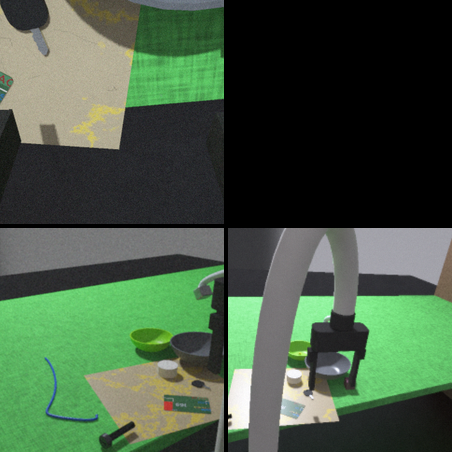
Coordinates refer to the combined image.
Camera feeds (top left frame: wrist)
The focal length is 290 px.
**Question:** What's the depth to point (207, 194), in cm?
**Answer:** Approximately 145.6 cm.

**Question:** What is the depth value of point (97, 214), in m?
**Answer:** Point (97, 214) sits about 1.587 m away.

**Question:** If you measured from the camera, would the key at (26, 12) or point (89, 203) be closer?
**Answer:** Should be the key at (26, 12).

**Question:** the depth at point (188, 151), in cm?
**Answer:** It's about 125.0 cm away.

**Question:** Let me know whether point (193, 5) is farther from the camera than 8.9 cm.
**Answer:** Yes

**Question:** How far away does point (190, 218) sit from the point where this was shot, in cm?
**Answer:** The camera is 160.4 cm from point (190, 218).

